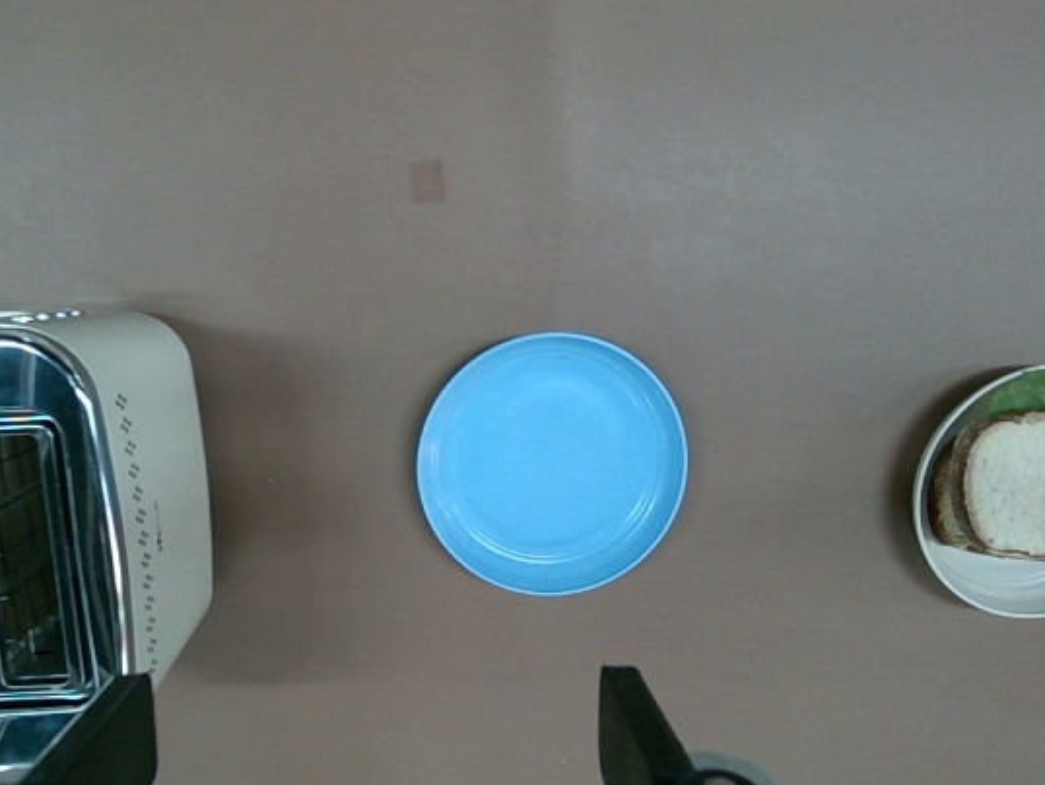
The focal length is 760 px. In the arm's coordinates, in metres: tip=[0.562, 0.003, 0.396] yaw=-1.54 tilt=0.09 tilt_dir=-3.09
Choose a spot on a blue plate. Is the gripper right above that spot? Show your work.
Blue plate: at (554, 438)
Going straight down, the gripper lands at: (415, 385)
Error right in the image ~ 0.104 m
Error up in the image ~ -0.040 m
Image right, in the arm's axes = (cos(yaw), sin(yaw)) = (cos(-1.54), sin(-1.54)) = (0.031, -1.000)
Image up, in the arm's axes = (-sin(yaw), cos(yaw)) = (1.000, 0.031)
Move = error right * image right + error up * image up = 0.104 * (0.031, -1.000) + (-0.040) * (1.000, 0.031) = (-0.037, -0.105) m
Target = tip + move = (0.562, 0.003) + (-0.037, -0.105) = (0.525, -0.102) m
Length of the move = sqrt((-0.037)**2 + (-0.105)**2) = 0.111 m
Lined up (within 0.02 m)? 0.111 >= 0.02, so no
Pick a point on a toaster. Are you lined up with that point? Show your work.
Toaster: at (10, 473)
Going straight down, the gripper lands at: (415, 385)
Error right in the image ~ -0.218 m
Error up in the image ~ -0.018 m
Image right, in the arm's axes = (cos(yaw), sin(yaw)) = (cos(-1.54), sin(-1.54)) = (0.031, -1.000)
Image up, in the arm's axes = (-sin(yaw), cos(yaw)) = (1.000, 0.031)
Move = error right * image right + error up * image up = -0.218 * (0.031, -1.000) + (-0.018) * (1.000, 0.031) = (-0.025, 0.217) m
Target = tip + move = (0.562, 0.003) + (-0.025, 0.217) = (0.537, 0.220) m
Length of the move = sqrt((-0.025)**2 + 0.217**2) = 0.218 m
Lined up (within 0.02 m)? 0.218 >= 0.02, so no
